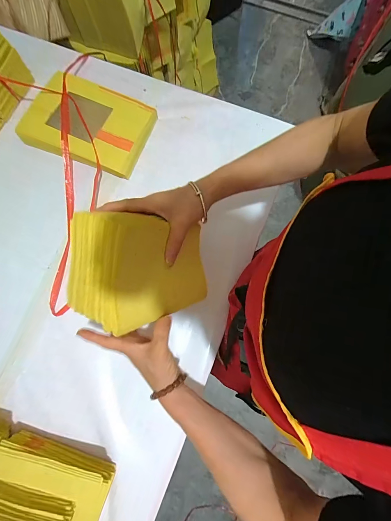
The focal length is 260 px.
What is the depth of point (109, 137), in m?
0.49
